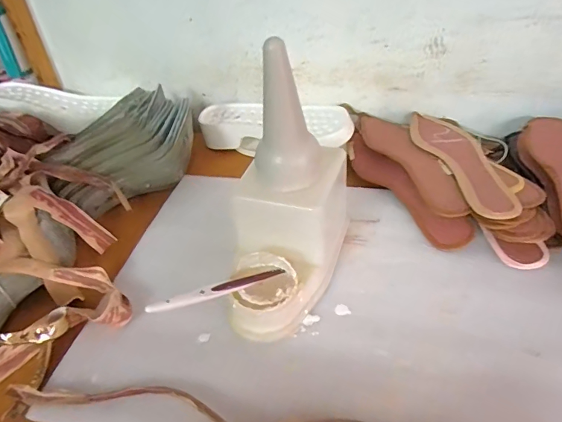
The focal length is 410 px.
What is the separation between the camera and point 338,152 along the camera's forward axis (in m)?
0.449

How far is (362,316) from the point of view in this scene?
1.394 ft

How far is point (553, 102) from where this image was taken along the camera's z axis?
602 mm

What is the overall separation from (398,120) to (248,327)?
0.436 meters

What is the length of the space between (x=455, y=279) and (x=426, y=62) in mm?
339

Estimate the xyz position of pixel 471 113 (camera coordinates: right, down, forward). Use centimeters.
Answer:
(29.6, -15.3, 64.4)

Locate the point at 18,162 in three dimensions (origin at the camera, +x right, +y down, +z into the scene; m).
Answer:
(-0.331, -0.061, 0.521)

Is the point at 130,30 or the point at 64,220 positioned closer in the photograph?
the point at 64,220

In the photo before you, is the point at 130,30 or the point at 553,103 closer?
the point at 553,103

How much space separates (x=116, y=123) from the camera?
2.057 feet

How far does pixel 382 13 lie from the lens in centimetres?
58.0

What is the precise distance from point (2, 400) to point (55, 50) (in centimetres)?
58.5

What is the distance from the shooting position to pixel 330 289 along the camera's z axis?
0.449 m

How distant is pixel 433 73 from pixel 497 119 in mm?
125

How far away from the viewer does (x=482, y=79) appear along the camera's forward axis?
1.995 ft

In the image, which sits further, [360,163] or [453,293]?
[360,163]

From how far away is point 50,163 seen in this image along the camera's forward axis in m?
0.565

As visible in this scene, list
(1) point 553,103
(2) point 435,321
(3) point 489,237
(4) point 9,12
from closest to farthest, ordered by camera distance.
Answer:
(2) point 435,321, (3) point 489,237, (1) point 553,103, (4) point 9,12

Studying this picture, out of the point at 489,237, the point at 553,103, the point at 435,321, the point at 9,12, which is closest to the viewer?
the point at 435,321

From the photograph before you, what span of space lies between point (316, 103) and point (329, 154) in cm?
27.5

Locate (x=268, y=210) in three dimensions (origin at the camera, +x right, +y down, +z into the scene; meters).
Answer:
(-0.013, 0.000, 0.429)

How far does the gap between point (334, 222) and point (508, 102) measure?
363 mm

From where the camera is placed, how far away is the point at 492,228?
0.473 meters
